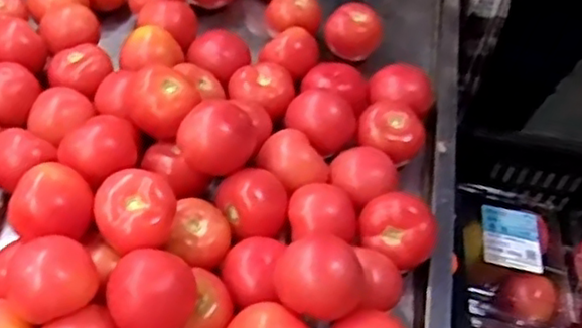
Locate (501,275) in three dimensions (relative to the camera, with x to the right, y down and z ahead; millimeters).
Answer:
(222, 120, 746)

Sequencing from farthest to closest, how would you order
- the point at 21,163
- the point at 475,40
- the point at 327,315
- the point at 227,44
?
the point at 475,40 → the point at 227,44 → the point at 21,163 → the point at 327,315

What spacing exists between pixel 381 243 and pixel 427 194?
0.120m

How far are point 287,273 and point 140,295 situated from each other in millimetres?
116

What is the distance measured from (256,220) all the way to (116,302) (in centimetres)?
16.1

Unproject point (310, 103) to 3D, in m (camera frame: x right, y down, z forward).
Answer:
(0.018, -0.060, 0.674)

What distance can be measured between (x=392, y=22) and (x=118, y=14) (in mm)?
460

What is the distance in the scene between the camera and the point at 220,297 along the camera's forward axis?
0.523m

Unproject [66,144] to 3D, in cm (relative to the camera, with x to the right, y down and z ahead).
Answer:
(-19.0, -1.7, 54.7)

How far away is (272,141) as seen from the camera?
2.090ft

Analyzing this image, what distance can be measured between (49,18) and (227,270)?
1.190 feet

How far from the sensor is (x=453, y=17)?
0.982 m

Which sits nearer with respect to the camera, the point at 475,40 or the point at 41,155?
the point at 41,155

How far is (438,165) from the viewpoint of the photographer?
0.687 m

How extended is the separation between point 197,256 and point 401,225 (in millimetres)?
176

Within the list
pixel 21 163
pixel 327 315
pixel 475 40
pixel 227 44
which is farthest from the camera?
pixel 475 40

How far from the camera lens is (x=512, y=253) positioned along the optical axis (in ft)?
2.507

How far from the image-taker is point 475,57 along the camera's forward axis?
3.306 feet

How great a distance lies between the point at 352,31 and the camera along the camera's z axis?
792 mm

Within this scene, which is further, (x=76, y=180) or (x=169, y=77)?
(x=169, y=77)

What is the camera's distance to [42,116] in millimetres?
631

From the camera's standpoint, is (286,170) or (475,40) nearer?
(286,170)

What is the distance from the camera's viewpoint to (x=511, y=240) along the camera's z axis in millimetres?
773
